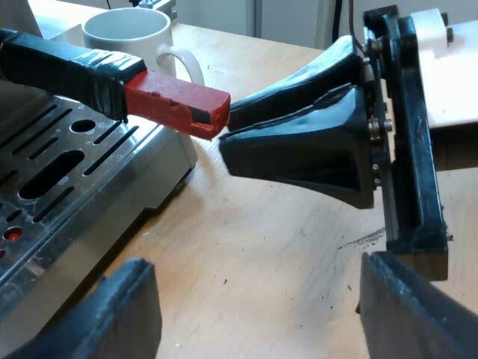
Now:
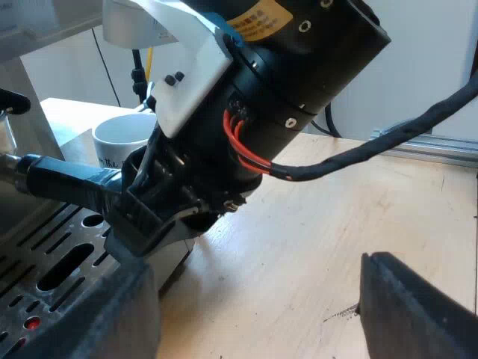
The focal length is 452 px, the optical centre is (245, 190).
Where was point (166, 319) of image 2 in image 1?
[165, 239]
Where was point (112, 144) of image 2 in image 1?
[106, 40]
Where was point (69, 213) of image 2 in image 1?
[54, 117]
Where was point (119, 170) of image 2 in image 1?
[112, 53]
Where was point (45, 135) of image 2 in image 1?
[26, 23]
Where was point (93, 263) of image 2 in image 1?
[84, 172]
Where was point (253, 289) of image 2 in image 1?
[261, 212]
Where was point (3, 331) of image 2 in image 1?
out of view
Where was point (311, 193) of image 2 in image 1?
hidden
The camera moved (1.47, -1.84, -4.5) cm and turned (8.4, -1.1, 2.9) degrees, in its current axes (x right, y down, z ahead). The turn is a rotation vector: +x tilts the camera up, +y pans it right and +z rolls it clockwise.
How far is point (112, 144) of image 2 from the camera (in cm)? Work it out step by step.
Match in image 1: (106, 40)
Lens distortion: small
Corrected for the turn = (106, 40) rotated by (-8.4, 1.1, -2.9) degrees = (115, 118)
Parallax in y = 118 - 144 = -26 px
Pixels from centre = 118 - 190 = -72 px
Depth = (focal length * move down - pixels from centre * move ahead) / parallax = (452 * (-1.84) - (-72) * (-4.5)) / (-26) = (-831.68 - 324) / (-26) = -1155.68 / (-26) = 44.4 cm
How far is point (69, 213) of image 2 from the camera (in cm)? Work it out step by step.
Match in image 1: (54, 117)
Lens distortion: small
Corrected for the turn = (54, 117) rotated by (-8.4, 1.1, -2.9) degrees = (64, 193)
Parallax in y = 193 - 213 = -20 px
Pixels from centre = 193 - 190 = 3 px
Depth = (focal length * move down - pixels from centre * move ahead) / parallax = (452 * (-1.84) - 3 * (-4.5)) / (-20) = (-831.68 - (-13.5)) / (-20) = -818.18 / (-20) = 40.9 cm
